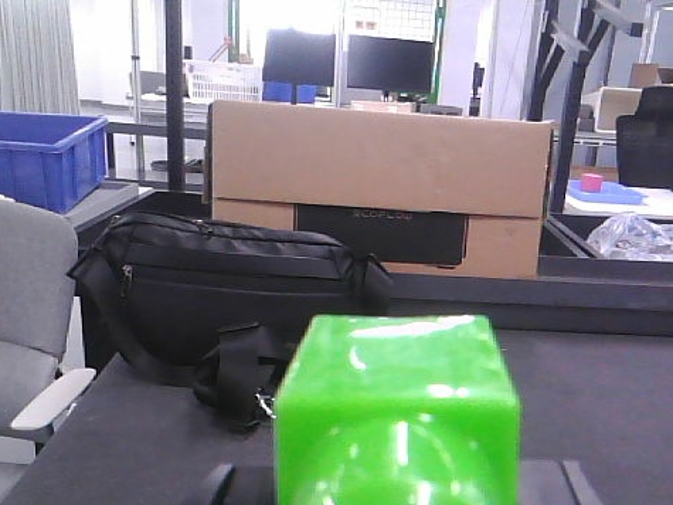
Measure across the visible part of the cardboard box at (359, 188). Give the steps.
True span: about 44.8 cm
Edges: (213, 178), (544, 202)
Apparent span = sqrt((544 - 213)^2 + (202 - 178)^2) = 332 px
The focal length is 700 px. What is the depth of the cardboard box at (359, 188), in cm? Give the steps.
Depth = focal length * true span / apparent span = 700 * 44.8 / 332 = 94.5 cm
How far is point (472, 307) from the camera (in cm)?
98.1
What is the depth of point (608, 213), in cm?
201.5
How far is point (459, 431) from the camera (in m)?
0.09
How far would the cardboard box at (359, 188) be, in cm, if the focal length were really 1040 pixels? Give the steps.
Depth = focal length * true span / apparent span = 1040 * 44.8 / 332 = 140.3 cm
